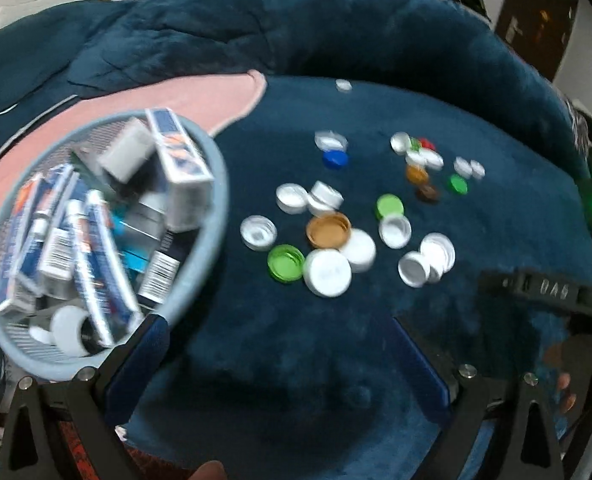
**Give a pixel on a large white cap, and its distance along the optical axis in cm.**
(327, 272), 20.5cm

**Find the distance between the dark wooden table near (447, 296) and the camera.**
I can't spot any dark wooden table.

**Along the viewing direction, how far away is the dark blue blanket near (301, 364)?**
17.6cm

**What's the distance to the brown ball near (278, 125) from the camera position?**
No brown ball in view, so I can't say.

**Find the round grey-blue basket. Give the pixel, then the depth in cm.**
(204, 253), 14.0cm

**33cm: is point (335, 81) farther than that from the camera?**
Yep

**Can you tell if the pink towel near (204, 101) is more than 20cm away from the camera?**
Yep

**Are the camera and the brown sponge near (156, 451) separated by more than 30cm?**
I don't see the brown sponge anywhere in the frame.

